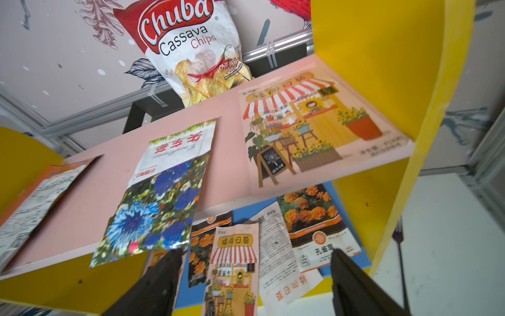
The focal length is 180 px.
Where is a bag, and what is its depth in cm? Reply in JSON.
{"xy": [185, 34], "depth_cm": 28.2}
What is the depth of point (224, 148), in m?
0.19
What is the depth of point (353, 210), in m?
0.30
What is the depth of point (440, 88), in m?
0.10
